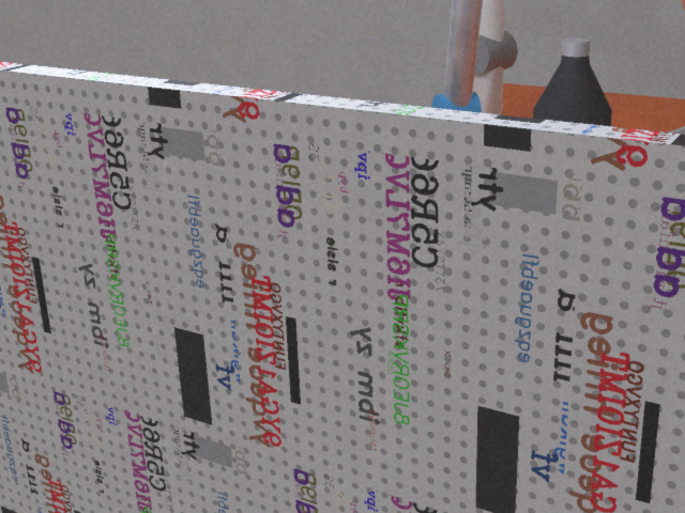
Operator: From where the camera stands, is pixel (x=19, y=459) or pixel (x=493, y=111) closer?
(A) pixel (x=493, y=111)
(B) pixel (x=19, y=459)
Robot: B
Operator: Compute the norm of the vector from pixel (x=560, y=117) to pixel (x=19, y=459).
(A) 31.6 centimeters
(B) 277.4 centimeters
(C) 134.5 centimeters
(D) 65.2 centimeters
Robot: D
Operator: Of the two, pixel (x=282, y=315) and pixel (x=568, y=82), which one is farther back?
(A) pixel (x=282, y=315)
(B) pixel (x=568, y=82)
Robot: B
